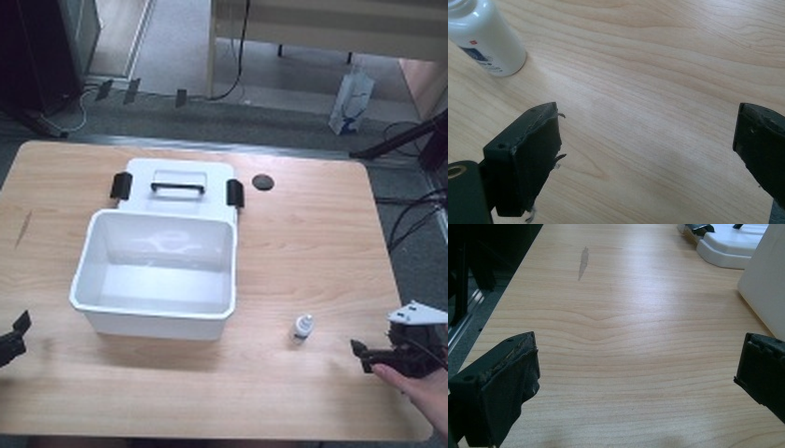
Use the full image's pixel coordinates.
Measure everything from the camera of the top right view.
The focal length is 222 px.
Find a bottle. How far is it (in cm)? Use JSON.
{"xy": [485, 36], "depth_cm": 11.9}
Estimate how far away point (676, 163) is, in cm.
14.0
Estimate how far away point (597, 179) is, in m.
0.134
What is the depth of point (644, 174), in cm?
13.6
